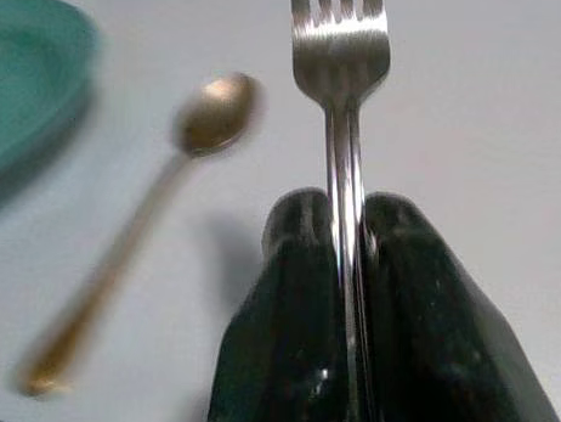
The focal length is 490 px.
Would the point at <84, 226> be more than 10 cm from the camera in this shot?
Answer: yes
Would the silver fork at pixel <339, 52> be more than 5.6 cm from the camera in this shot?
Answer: yes
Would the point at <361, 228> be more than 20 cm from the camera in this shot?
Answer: no
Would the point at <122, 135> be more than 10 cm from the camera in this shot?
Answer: yes
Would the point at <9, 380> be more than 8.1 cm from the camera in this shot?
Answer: yes
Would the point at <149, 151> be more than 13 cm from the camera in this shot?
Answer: yes
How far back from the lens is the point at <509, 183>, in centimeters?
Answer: 19.5 cm
